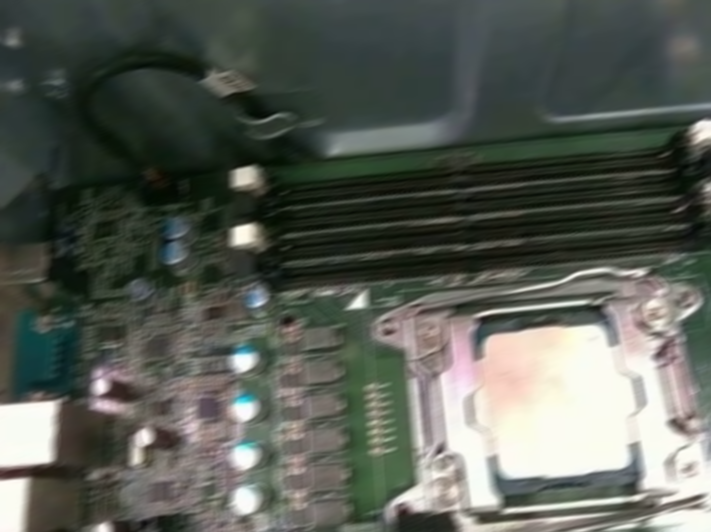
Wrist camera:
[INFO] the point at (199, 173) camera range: 22 cm
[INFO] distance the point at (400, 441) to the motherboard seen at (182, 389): 7 cm
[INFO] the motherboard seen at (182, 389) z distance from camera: 19 cm
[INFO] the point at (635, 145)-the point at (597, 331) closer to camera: the point at (597, 331)
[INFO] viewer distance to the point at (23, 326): 19 cm
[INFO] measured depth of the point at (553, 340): 18 cm
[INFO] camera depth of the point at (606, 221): 19 cm
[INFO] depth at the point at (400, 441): 18 cm
